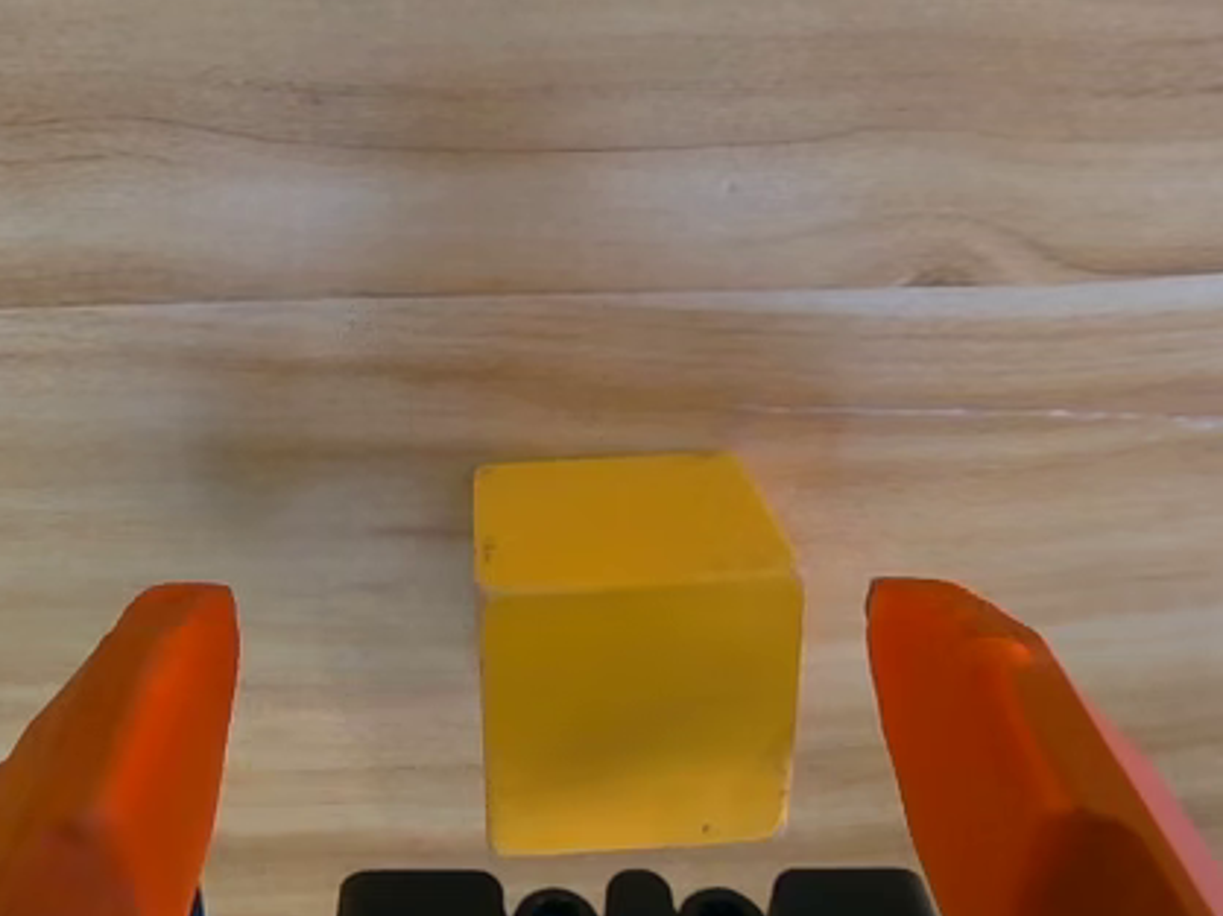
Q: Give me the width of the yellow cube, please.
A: 1.5 inches
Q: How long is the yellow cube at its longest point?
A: 2.1 inches
